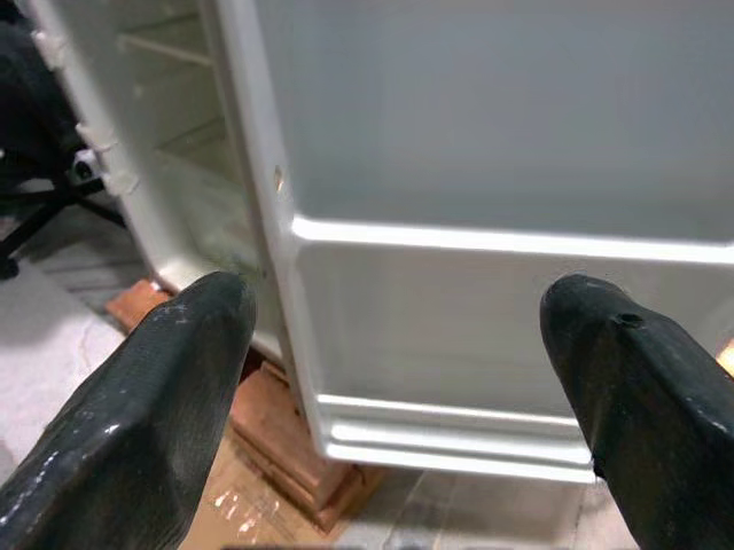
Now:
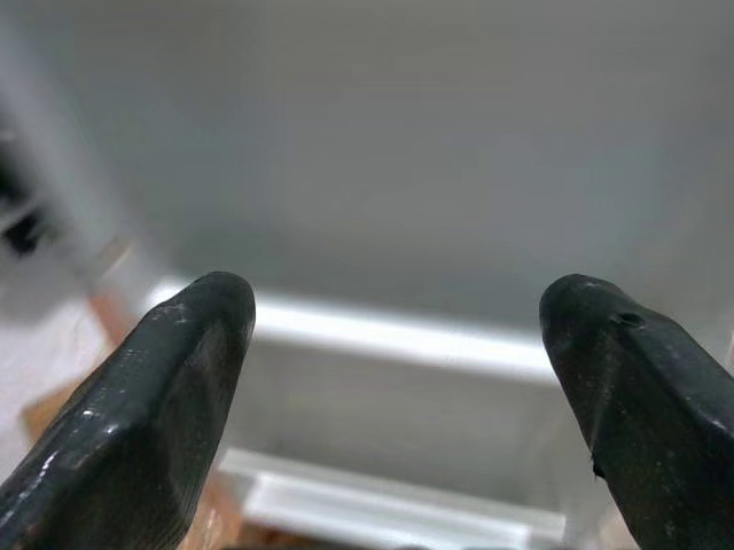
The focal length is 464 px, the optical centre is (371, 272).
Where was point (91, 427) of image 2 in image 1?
on the gripper
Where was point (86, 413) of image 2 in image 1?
on the gripper
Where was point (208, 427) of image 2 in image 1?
on the gripper
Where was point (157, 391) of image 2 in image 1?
on the gripper
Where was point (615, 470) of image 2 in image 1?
on the gripper
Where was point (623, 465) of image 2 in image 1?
on the gripper
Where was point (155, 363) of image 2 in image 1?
on the gripper
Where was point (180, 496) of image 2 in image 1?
on the gripper
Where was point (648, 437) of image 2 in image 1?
on the gripper
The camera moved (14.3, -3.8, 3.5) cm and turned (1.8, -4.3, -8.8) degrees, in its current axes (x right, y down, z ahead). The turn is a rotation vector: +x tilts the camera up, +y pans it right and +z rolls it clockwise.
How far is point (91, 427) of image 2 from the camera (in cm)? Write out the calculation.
Match in image 1: it moves with the camera, so can't triangulate
Depth ≈ 5.5 cm
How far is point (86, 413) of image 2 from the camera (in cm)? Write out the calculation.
Match in image 1: it moves with the camera, so can't triangulate
Depth ≈ 5.7 cm
